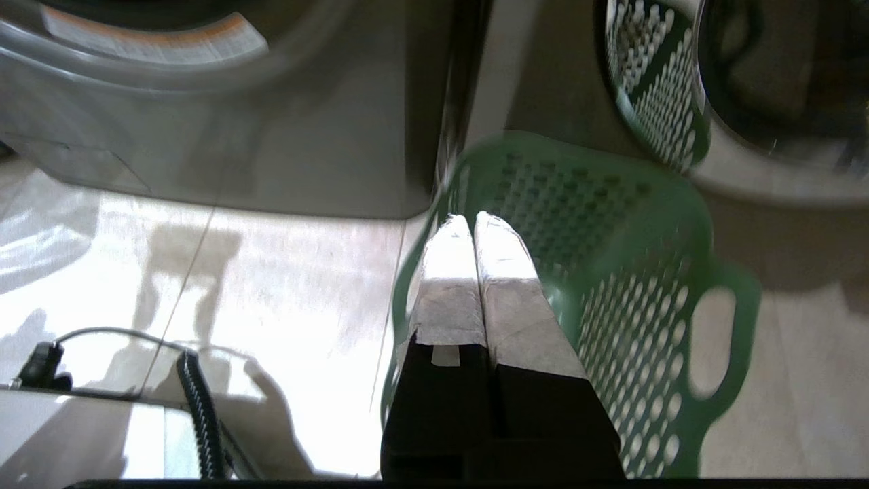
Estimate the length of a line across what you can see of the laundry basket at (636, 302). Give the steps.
Physical size ≈ 33.7 cm
Endpoints: (501, 137), (724, 410)
Size in pixels = √((724 − 501)² + (410 − 137)²) = 353 px
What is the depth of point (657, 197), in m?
0.516
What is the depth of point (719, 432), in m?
0.671
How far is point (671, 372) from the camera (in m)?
0.447
